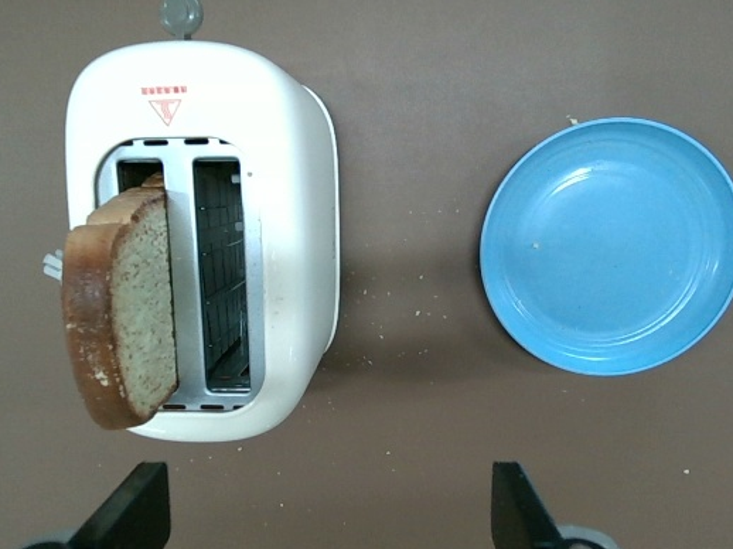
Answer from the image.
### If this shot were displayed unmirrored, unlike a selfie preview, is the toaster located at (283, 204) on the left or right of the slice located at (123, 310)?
right

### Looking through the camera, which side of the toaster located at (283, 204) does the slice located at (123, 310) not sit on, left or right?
right

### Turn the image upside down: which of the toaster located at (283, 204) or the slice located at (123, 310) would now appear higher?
the slice

